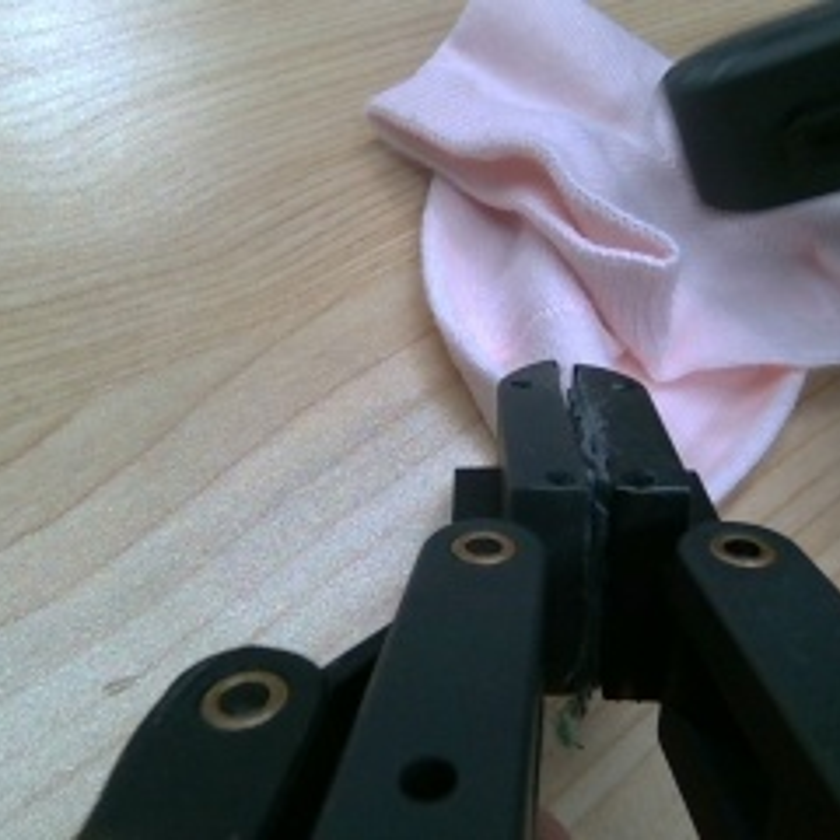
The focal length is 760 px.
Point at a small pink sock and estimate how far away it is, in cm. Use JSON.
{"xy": [586, 267], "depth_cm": 10.9}
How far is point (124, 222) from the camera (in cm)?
11.6
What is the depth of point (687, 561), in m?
0.068
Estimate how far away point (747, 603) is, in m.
0.062
